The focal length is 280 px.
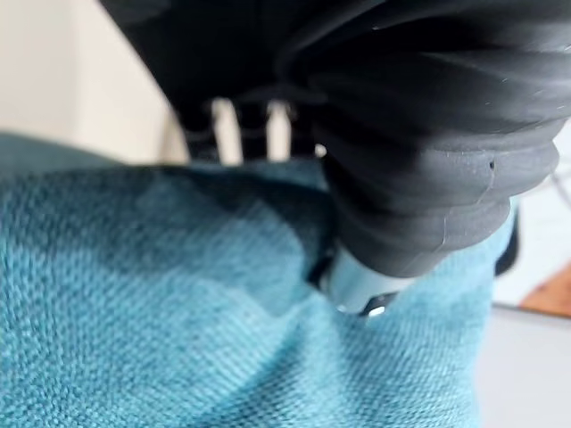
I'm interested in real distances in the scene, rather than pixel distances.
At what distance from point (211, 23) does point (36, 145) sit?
12.6 centimetres

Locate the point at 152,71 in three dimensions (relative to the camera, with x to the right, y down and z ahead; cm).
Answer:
(-4.4, -5.0, 8.9)

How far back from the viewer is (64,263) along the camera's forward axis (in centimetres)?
8.8

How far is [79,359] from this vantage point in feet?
0.275

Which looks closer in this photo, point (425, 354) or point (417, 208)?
point (417, 208)

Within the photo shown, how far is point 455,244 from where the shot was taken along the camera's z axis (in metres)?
0.068

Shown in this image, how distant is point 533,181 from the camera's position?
6.4 cm

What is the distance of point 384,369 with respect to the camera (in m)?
0.096

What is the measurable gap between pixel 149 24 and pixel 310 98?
0.153 feet

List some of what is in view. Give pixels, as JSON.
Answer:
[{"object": "blue fabric", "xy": [178, 302]}]

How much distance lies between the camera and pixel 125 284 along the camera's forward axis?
0.093m

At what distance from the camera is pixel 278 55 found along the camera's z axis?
0.070 metres

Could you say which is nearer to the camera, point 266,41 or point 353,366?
point 266,41

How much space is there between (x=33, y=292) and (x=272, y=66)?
0.095 metres

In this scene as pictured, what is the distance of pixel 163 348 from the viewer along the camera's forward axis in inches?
3.51

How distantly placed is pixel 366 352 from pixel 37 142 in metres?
0.183

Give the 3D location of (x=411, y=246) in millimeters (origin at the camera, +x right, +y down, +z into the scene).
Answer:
(29, 4, 67)
